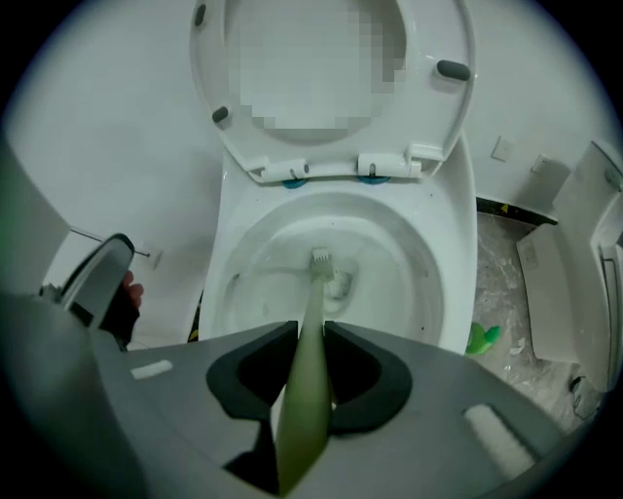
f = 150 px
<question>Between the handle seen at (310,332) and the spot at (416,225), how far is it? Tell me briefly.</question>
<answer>~175 mm</answer>
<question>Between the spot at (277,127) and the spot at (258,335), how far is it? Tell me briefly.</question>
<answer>~243 mm</answer>
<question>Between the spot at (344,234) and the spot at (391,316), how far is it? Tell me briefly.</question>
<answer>~167 mm</answer>
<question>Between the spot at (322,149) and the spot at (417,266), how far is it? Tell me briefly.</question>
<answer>~222 mm</answer>
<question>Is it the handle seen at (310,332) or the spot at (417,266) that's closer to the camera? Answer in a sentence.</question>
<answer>It's the handle seen at (310,332).</answer>
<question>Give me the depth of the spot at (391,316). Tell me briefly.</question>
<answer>About 209 mm from the camera.</answer>
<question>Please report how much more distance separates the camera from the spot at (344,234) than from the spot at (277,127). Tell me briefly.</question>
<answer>107 mm.</answer>
